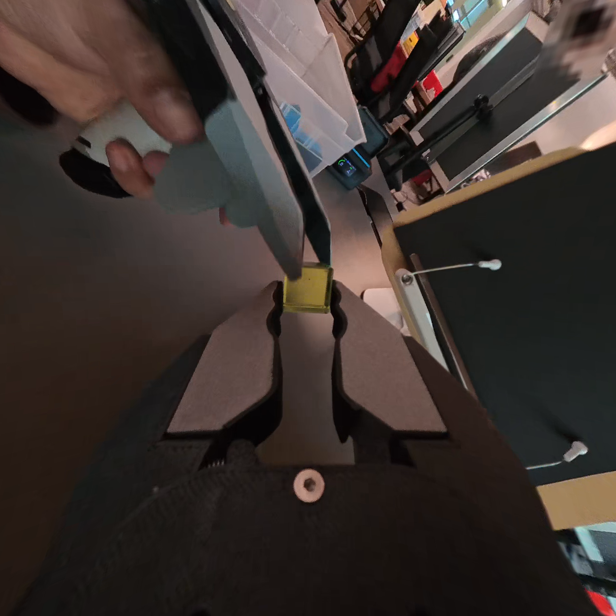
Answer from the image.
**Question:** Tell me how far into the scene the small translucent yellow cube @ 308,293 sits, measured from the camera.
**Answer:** 0.132 m.

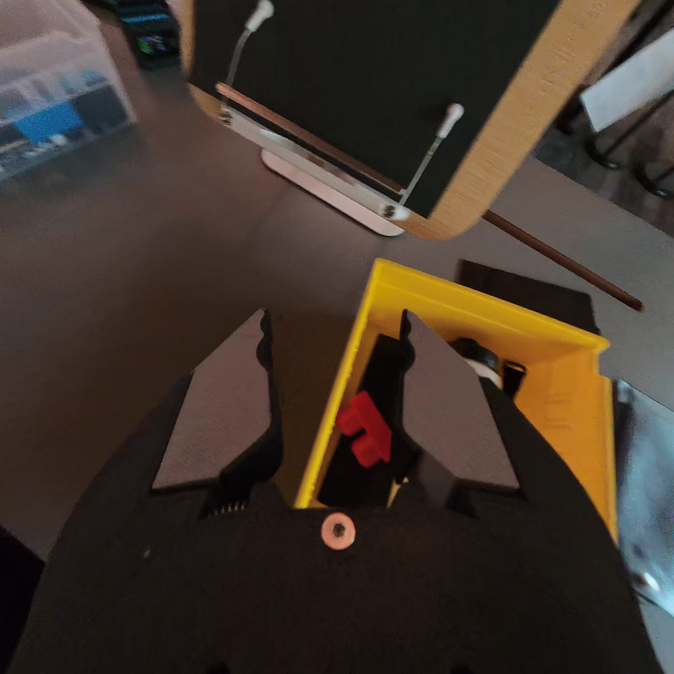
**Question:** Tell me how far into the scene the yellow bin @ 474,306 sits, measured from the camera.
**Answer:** 0.255 m.

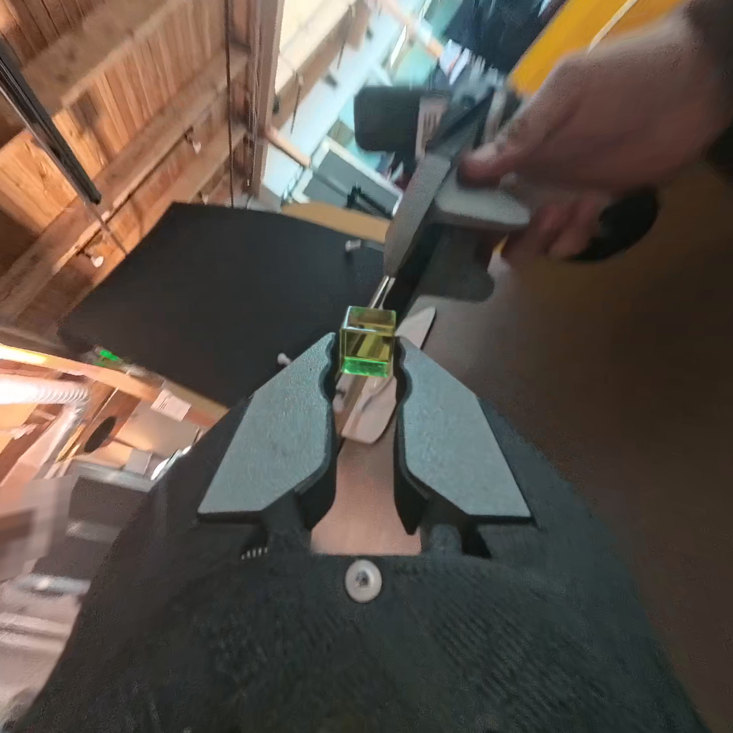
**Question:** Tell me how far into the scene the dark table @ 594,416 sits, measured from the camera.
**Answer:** 0.181 m.

